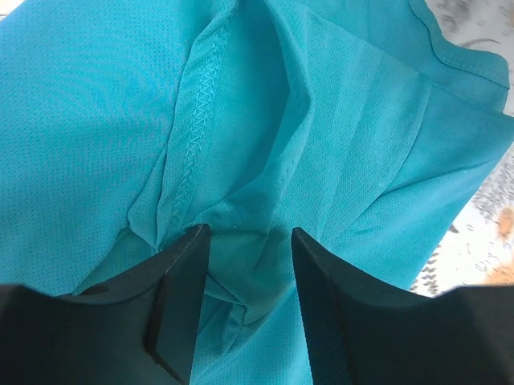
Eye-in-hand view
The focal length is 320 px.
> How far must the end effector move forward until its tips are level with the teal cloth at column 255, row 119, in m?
Something like 0.045 m.
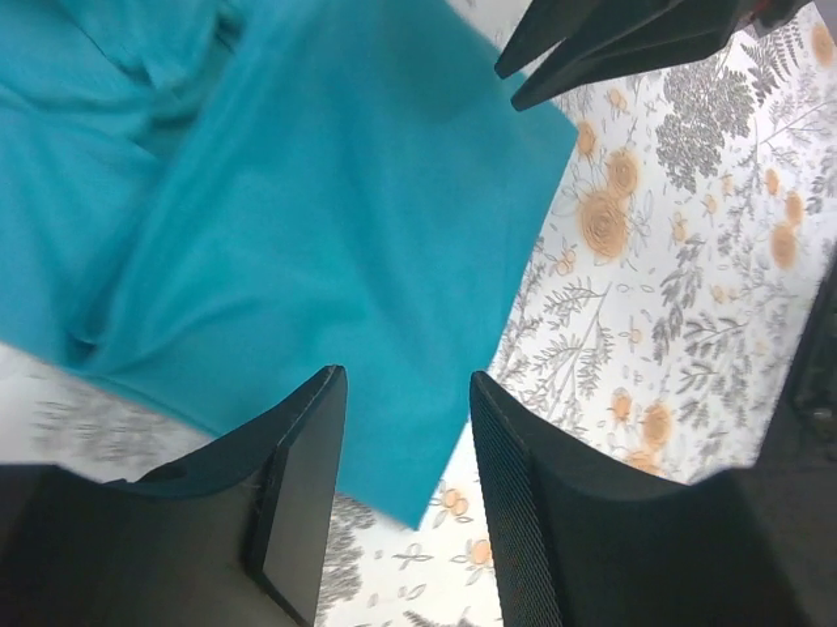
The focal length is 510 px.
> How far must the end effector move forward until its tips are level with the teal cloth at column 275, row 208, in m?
Something like 0.098 m.
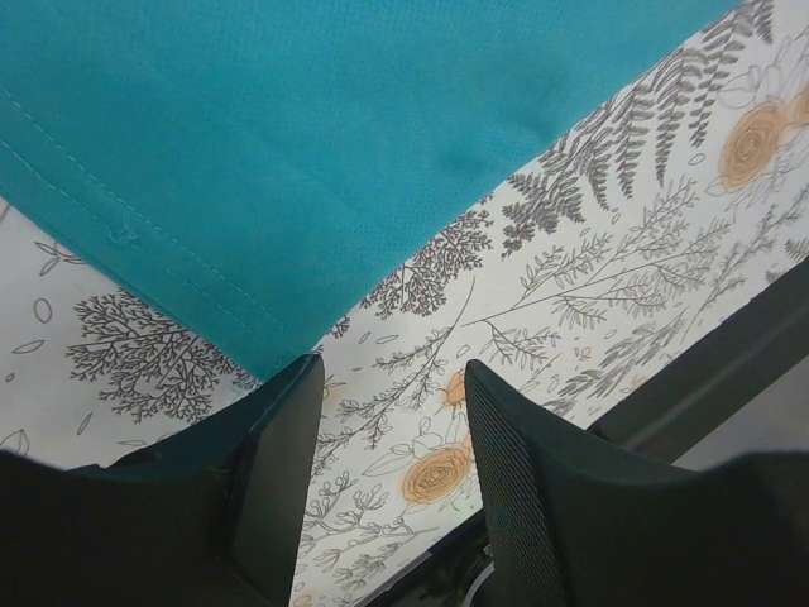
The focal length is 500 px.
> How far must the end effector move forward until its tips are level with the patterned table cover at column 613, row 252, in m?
Something like 0.081 m.
